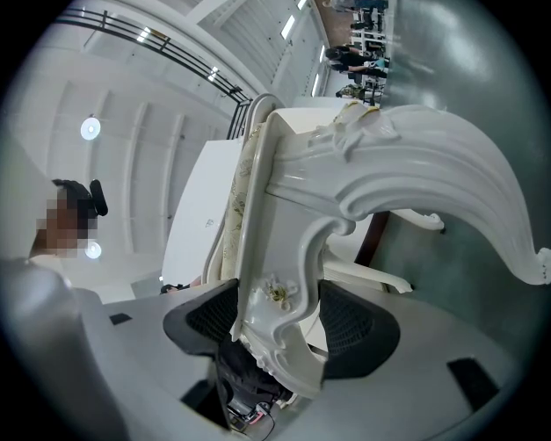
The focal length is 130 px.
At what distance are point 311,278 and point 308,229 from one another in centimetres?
3.2

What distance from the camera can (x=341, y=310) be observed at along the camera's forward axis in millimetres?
64

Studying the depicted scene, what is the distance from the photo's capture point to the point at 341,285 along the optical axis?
2.83 inches

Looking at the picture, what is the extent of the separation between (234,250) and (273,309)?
0.172ft

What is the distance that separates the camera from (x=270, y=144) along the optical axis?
8.1cm

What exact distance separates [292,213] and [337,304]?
2.43 inches

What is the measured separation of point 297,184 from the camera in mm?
78

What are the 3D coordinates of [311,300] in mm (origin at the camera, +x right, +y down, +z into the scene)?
(24, 54, 80)

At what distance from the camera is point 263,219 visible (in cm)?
9.0

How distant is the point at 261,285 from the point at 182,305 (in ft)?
0.177

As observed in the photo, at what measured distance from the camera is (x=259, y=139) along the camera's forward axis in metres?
0.079

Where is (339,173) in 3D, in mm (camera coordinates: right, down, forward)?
(34, -25, 64)

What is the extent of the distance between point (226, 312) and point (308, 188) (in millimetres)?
92

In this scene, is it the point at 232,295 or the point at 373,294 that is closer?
the point at 373,294

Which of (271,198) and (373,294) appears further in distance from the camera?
(271,198)

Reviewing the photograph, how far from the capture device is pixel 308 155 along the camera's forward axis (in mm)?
71

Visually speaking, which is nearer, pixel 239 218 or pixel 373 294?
pixel 373 294

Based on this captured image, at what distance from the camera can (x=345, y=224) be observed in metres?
0.070

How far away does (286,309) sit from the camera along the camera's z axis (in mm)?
83

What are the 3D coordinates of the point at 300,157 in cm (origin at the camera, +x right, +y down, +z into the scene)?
(1.5, -3.8, 7.4)

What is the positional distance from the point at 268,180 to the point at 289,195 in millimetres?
18
